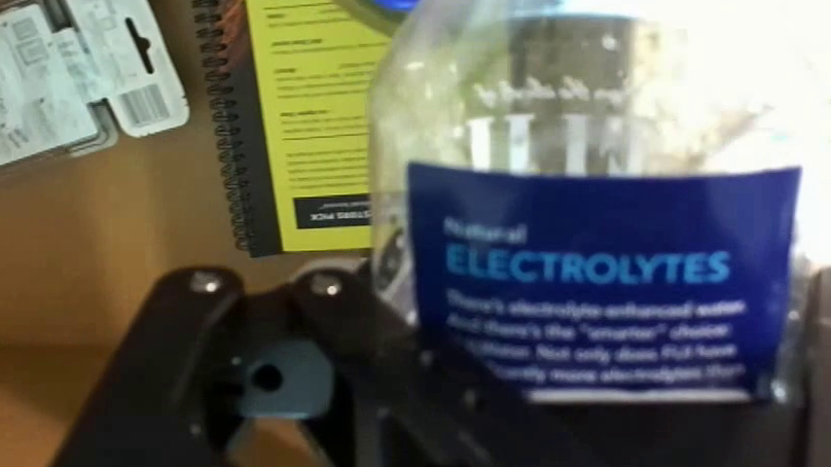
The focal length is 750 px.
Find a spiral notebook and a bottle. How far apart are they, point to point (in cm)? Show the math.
Spiral notebook: at (291, 56), depth ~ 40.9 cm
Bottle: at (588, 174), depth ~ 9.4 cm
Offset in the image plane ~ 10.6 cm
Depth offset = 40.9 - 9.4 = 31.5 cm
Straight-line distance = sqrt(offset in the image plane**2 + depth offset**2) = sqrt(10.6**2 + 31.5**2) = 33.2 cm
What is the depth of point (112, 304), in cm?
50.6
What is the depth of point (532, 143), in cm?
9.7
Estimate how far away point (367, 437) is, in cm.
10.6
